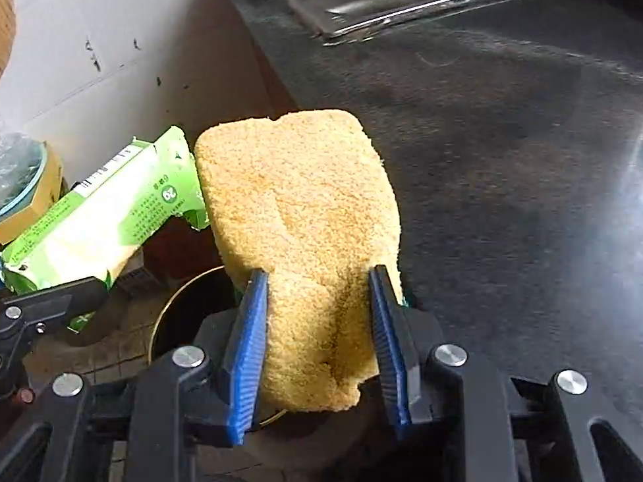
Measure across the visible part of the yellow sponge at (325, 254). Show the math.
Real span ≈ 5.6 cm
Endpoints: (234, 281), (401, 233)
Span in pixels = √((401 − 234)² + (281 − 233)²) = 174 px
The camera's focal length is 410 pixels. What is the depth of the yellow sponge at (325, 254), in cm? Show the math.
Depth = focal length × real span / span in pixels = 410 × 5.6 / 174 = 13.2 cm
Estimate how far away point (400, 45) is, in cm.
37.6
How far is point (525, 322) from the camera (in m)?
0.173
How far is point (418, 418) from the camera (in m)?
0.064
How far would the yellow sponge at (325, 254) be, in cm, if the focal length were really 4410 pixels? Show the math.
Depth = focal length × real span / span in pixels = 4410 × 5.6 / 174 = 141.9 cm
